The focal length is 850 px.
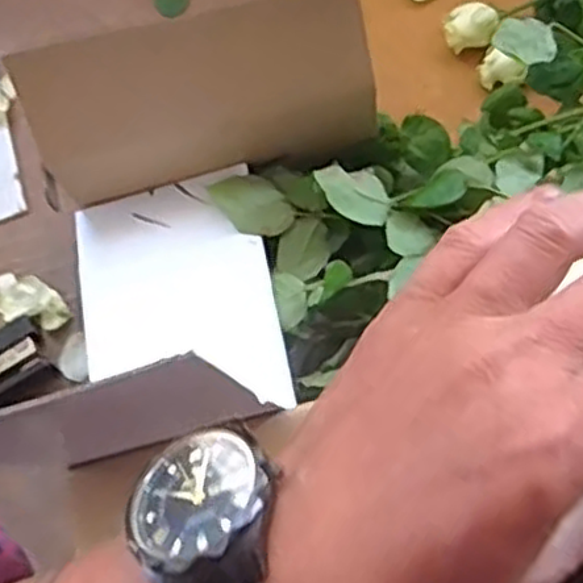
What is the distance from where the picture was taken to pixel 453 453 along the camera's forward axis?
215 millimetres

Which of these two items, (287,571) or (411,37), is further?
(411,37)

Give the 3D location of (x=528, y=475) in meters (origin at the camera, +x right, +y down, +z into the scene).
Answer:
(0.057, 0.043, 0.207)

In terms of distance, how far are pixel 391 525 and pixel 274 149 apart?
0.374 meters

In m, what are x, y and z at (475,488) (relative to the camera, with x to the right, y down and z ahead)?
(0.045, 0.046, 0.210)

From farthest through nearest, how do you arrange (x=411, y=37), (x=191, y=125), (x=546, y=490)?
(x=411, y=37) → (x=191, y=125) → (x=546, y=490)

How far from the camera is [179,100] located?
51.0 centimetres

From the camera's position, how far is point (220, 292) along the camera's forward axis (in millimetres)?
544

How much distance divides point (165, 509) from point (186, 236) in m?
0.331

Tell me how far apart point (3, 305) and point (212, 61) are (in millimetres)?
297

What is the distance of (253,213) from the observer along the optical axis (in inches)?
21.93

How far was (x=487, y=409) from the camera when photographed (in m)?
0.214

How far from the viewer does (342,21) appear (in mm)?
491

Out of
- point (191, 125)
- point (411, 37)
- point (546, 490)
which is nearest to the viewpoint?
point (546, 490)

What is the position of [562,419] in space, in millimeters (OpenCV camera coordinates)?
(67, 31, 209)

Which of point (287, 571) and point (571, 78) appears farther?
point (571, 78)

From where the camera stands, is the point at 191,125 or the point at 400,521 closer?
the point at 400,521

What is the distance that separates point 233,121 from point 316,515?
344 millimetres

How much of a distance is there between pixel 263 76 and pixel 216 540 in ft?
1.122

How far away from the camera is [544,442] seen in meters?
0.207

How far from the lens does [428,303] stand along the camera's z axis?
9.72 inches

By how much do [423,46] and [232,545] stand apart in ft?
1.842

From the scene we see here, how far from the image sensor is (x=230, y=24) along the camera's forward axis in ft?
1.579
